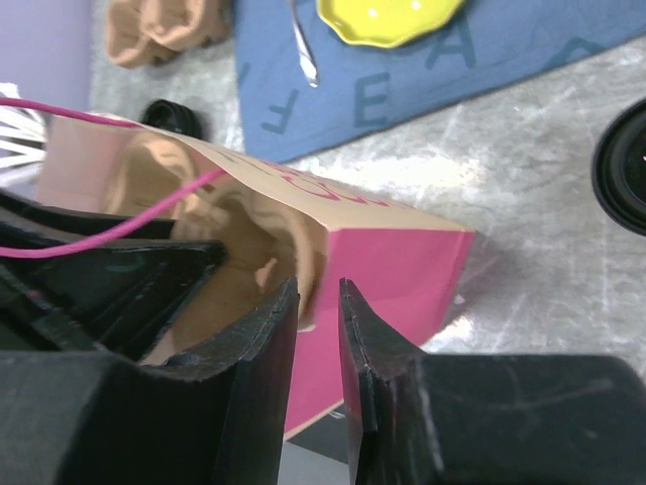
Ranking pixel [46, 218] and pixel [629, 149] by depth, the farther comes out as pixel [629, 149].
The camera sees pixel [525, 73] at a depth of 346 millimeters.
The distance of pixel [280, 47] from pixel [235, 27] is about 87 millimeters.
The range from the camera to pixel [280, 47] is 482 millimeters.
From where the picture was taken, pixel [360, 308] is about 112 millimeters away.
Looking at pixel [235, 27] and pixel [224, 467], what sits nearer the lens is pixel [224, 467].
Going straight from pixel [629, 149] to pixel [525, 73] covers 150 millimeters.
